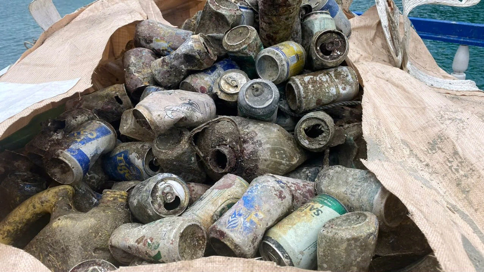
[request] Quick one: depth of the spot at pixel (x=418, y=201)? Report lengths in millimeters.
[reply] 639
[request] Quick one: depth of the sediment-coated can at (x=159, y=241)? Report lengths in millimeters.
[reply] 652
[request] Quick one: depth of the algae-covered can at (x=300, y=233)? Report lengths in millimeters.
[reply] 662
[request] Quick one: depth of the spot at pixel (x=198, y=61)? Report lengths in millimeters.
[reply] 904
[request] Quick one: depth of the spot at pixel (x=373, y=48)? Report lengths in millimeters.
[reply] 992
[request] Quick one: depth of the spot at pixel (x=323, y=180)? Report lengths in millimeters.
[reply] 735
